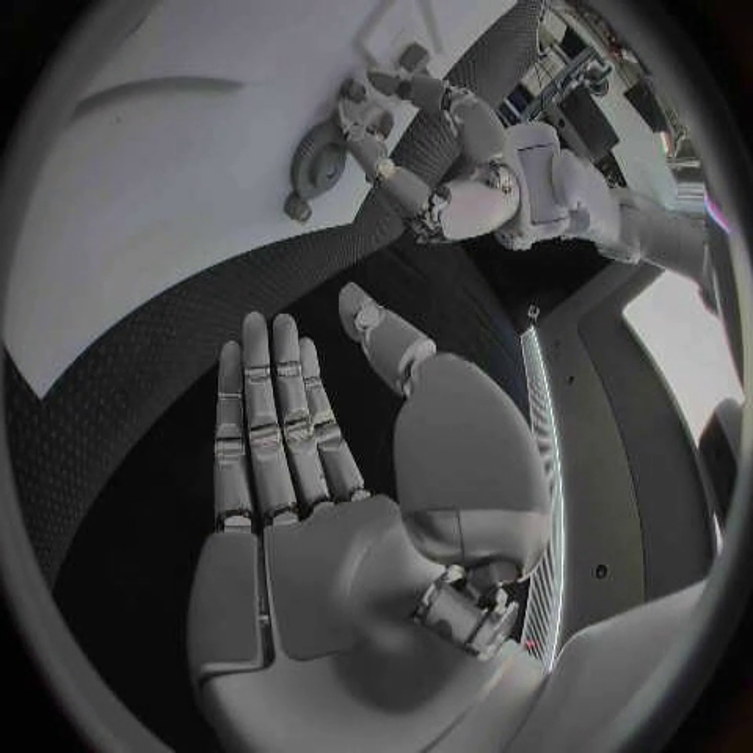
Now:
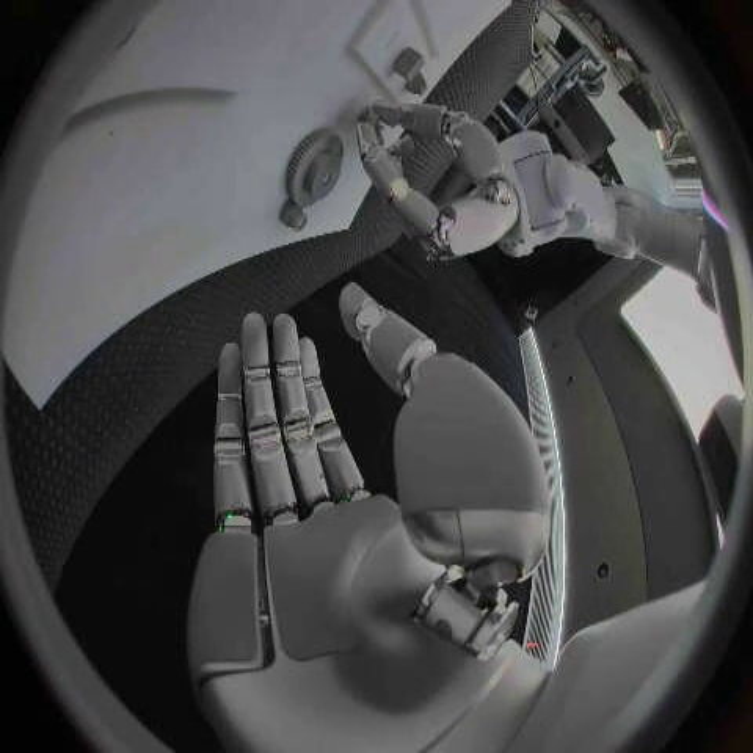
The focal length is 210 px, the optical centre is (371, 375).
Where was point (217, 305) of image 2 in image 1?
[220, 296]
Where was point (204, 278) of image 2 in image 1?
[208, 269]
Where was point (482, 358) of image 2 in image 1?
[483, 356]
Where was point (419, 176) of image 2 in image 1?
[423, 172]
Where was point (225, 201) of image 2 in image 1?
[230, 192]
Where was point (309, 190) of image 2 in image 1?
[314, 183]
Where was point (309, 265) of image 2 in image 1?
[313, 259]
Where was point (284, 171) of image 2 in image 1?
[289, 164]
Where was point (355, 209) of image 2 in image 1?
[358, 204]
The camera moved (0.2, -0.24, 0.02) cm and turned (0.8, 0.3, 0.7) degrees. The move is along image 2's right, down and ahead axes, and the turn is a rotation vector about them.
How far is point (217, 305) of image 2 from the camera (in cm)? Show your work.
Same point in image 1: (220, 296)
Lens distortion: too large to triangulate
Depth: about 17.4 cm
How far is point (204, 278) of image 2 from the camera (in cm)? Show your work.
Same point in image 1: (208, 269)
Lens distortion: too large to triangulate
Depth: about 13.8 cm
